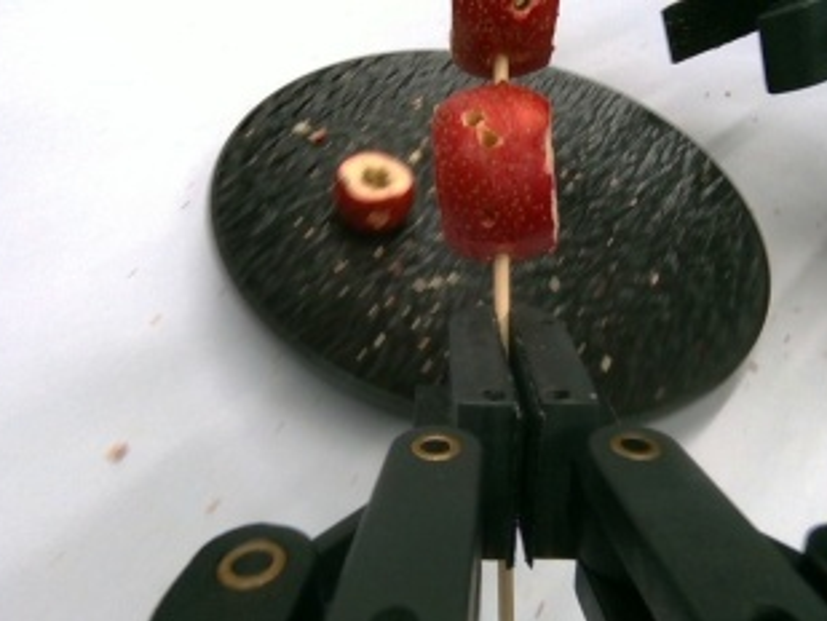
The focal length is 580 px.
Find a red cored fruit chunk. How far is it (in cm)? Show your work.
Pixel: (491, 129)
Edge pixels: (488, 87), (500, 252)
Size in the image = sqrt((500 - 488)^2 + (252 - 87)^2) = 165 px
Actual size ≈ 2.3 cm
Distance from the camera = focal length * actual size / size in the image = 580 * 2.3 / 165 = 8.1 cm
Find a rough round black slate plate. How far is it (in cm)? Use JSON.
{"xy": [651, 279], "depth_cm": 21.7}
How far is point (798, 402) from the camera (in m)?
0.205
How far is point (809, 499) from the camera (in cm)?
18.2
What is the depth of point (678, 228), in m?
0.235
